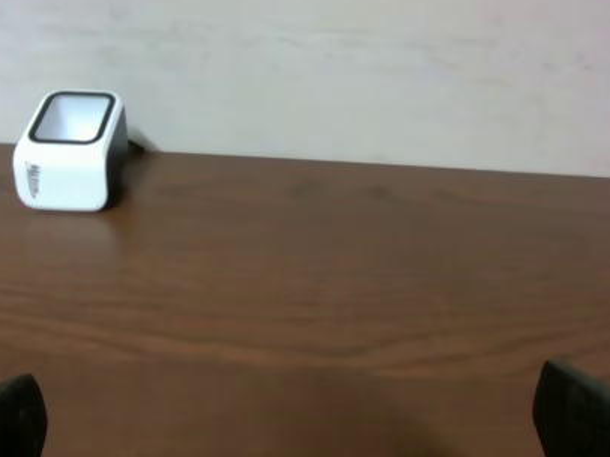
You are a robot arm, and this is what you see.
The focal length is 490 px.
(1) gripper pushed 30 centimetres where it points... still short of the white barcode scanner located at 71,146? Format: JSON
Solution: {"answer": true}
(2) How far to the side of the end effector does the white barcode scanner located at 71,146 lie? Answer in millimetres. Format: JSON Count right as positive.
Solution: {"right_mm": -198}
